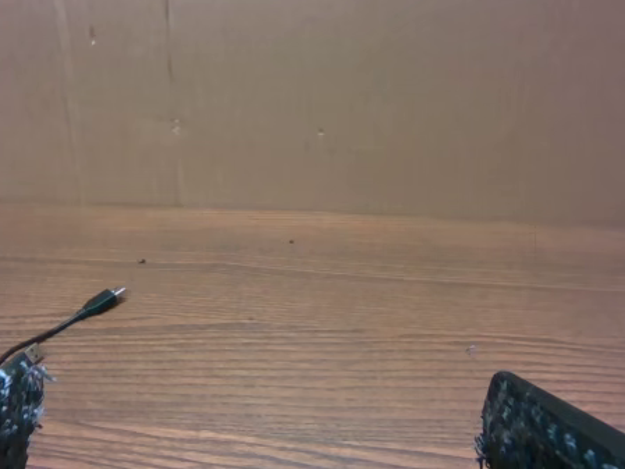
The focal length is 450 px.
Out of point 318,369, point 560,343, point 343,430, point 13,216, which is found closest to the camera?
point 343,430

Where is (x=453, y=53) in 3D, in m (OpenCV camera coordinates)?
(0.167, -0.217, 0.556)

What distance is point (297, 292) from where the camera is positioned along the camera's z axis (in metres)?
0.453

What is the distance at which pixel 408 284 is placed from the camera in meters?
0.479

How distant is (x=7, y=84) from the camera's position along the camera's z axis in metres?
0.558

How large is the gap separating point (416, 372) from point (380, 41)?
387 millimetres

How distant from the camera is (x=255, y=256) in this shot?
0.513 metres

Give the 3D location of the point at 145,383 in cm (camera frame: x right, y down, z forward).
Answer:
(-12.7, 11.3, 33.3)

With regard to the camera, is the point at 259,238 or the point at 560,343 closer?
the point at 560,343

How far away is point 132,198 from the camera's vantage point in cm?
63.1

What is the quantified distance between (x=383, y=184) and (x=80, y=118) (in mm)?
422

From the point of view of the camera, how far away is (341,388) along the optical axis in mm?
342

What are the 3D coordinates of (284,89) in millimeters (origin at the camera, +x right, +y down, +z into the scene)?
(-36, -184, 570)

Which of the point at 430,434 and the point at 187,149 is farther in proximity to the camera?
the point at 187,149

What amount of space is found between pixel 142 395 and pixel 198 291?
138 millimetres

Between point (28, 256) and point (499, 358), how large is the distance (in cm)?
49.2

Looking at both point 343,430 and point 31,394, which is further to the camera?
point 343,430

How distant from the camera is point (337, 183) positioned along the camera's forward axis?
2.051 feet

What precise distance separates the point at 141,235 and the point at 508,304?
0.416 m

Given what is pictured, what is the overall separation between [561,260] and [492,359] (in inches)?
8.88

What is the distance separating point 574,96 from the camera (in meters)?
0.581

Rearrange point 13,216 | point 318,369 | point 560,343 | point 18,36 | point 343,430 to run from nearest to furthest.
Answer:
point 343,430, point 318,369, point 560,343, point 18,36, point 13,216

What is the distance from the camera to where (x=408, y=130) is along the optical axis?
595 millimetres
